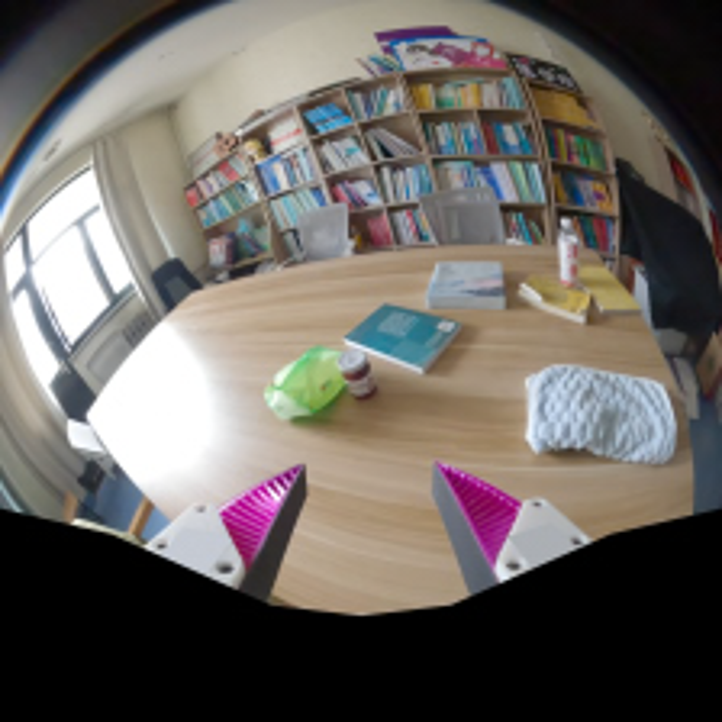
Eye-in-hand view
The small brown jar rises 9.1 cm from the tabletop.
